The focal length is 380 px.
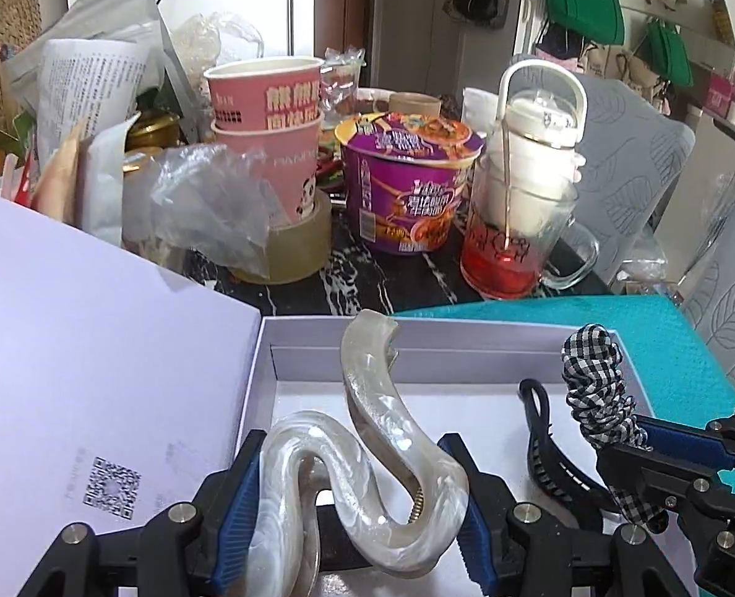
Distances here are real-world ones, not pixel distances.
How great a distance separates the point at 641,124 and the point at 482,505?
68.1cm

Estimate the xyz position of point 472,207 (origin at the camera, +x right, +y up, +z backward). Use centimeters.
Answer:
(8.5, 7.5, -29.6)

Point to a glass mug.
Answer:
(520, 231)

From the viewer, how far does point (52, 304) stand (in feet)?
0.394

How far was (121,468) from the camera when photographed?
103 mm

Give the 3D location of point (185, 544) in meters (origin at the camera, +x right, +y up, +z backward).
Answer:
(-0.038, -0.051, -0.060)

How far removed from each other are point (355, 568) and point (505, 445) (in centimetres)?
11.4

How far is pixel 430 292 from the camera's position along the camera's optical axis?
322 millimetres

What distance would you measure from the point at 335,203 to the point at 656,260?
1.475 metres

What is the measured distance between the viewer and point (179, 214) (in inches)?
6.72

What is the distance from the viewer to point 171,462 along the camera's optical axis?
118 millimetres

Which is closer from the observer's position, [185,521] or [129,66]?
[185,521]

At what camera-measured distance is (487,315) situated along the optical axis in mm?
286

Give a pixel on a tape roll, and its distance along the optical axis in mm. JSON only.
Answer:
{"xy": [291, 250], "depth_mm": 304}

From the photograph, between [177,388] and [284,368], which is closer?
[177,388]

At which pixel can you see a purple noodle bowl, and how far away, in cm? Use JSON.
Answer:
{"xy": [408, 182], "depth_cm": 29.8}

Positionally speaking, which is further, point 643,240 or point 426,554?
point 643,240

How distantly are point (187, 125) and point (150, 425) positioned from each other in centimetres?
39.8

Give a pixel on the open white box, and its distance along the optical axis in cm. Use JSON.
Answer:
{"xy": [414, 333], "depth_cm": 20.6}

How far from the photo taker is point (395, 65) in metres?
2.869

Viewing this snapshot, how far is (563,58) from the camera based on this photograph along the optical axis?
1281 millimetres
